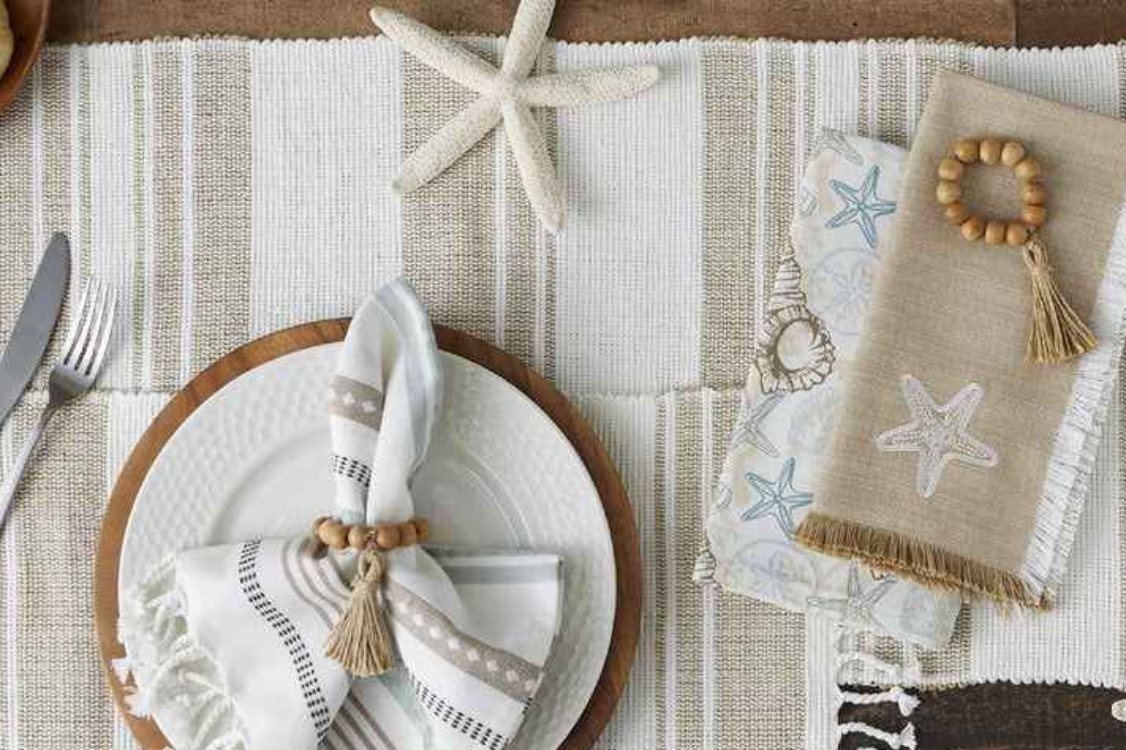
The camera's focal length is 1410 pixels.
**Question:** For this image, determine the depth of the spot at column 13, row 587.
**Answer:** 81.9 centimeters.

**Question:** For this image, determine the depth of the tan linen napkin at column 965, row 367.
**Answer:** 79.0 centimeters.

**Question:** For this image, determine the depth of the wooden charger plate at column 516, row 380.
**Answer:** 80.3 centimeters.

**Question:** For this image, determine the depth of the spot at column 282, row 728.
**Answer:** 74.6 centimeters.

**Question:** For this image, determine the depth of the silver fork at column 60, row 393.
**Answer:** 81.6 centimeters.

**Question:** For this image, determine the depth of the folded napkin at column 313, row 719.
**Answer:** 75.0 centimeters.

